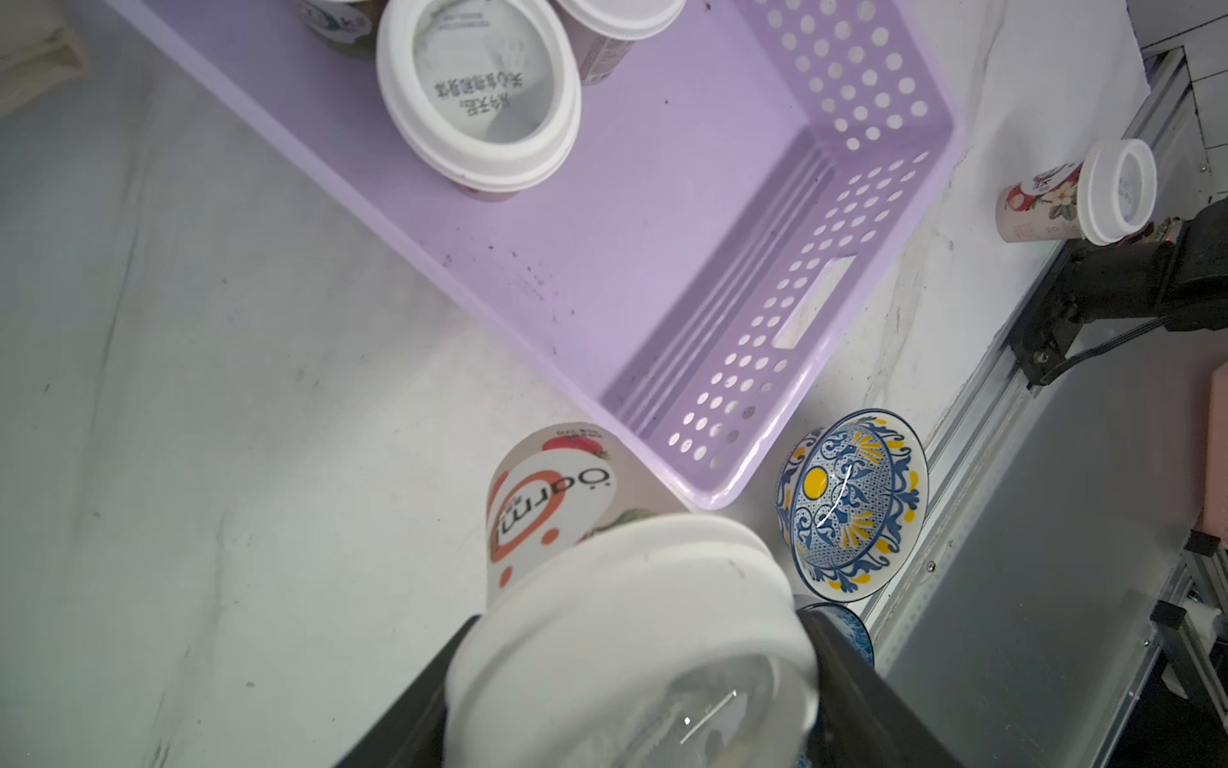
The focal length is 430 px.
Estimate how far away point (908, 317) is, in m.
0.360
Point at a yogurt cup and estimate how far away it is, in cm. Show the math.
Location: (1094, 198)
Endpoints: (1061, 164), (1101, 245)
Span in pixels = √((1101 - 1061)² + (245 - 164)²) = 90 px
Real span ≈ 6.8 cm
Depth = focal length · real span / span in pixels = 430 · 6.8 / 90 = 32.5 cm
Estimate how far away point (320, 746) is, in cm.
22.7
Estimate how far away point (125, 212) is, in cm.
17.8
